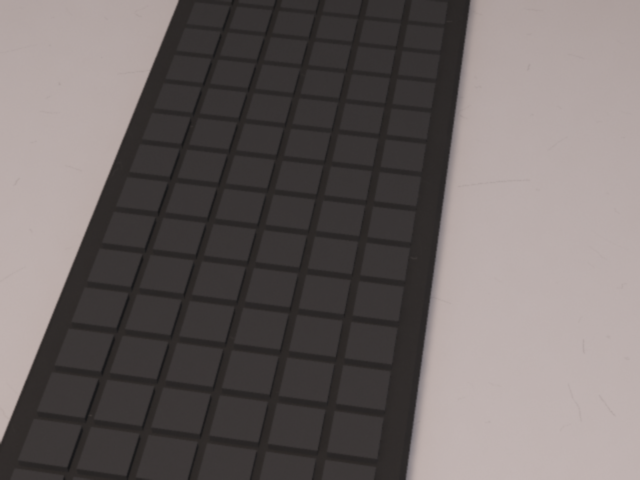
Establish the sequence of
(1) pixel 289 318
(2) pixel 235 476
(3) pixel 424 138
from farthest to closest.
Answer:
(3) pixel 424 138 → (1) pixel 289 318 → (2) pixel 235 476

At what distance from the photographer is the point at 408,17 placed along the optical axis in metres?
0.560

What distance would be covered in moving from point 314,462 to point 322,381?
32mm

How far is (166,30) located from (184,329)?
0.574 feet

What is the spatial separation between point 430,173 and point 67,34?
18.9 cm

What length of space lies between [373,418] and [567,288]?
0.105 metres

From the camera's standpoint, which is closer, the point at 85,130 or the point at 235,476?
the point at 235,476

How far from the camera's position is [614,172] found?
513 mm

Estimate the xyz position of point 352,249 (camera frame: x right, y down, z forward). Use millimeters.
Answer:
(12, 3, 459)

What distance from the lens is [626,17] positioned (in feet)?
1.917

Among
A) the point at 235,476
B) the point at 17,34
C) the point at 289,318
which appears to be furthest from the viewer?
the point at 17,34

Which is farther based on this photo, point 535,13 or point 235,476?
point 535,13

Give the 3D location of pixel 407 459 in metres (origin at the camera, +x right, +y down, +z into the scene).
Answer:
(0.028, 0.070, 0.403)

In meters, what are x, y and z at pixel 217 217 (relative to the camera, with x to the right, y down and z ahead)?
(-0.038, -0.008, 0.469)

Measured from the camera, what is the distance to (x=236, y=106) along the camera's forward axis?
513 mm

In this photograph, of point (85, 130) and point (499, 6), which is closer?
point (85, 130)

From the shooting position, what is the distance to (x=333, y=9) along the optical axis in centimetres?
55.9

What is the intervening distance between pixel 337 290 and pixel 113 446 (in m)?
0.097

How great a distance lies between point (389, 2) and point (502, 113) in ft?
0.244

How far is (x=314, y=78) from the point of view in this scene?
1.724 ft

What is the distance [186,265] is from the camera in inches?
17.82

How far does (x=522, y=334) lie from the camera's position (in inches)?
17.87

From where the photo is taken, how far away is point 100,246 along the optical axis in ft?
1.519
